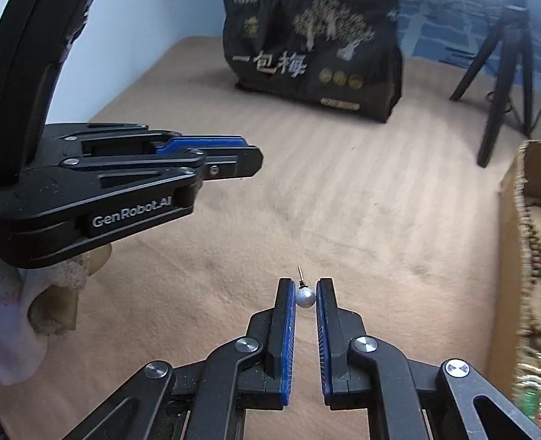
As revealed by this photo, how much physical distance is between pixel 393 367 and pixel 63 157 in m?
0.140

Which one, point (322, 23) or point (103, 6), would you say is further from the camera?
point (103, 6)

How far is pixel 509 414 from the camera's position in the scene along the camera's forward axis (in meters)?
0.039

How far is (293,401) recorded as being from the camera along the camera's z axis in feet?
0.536

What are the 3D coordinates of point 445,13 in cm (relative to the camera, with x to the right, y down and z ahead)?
(49.9, -61.5, 60.4)

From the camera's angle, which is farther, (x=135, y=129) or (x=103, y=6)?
(x=103, y=6)

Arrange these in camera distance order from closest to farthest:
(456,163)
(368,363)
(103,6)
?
(368,363) < (456,163) < (103,6)

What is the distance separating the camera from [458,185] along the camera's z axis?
0.778ft

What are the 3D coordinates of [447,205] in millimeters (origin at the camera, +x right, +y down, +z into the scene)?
(155, -12, 226)

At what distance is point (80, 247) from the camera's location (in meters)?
0.080

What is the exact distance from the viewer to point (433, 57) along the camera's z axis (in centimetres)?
42.4

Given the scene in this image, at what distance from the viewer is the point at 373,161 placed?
27.2 cm

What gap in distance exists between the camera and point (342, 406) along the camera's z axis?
2.53 inches

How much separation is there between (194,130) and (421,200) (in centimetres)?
27.4

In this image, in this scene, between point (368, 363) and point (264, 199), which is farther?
point (264, 199)

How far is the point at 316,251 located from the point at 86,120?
0.486 meters

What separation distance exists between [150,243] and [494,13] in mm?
1131

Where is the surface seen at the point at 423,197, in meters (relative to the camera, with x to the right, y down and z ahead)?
(0.135, -0.020, 0.236)

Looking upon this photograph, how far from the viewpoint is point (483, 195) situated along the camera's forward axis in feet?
0.738

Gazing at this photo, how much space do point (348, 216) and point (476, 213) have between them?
11.9cm

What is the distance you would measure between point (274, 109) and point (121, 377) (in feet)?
1.081

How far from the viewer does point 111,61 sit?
444 mm

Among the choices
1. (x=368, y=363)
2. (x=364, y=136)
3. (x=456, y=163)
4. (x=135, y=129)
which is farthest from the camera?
(x=364, y=136)
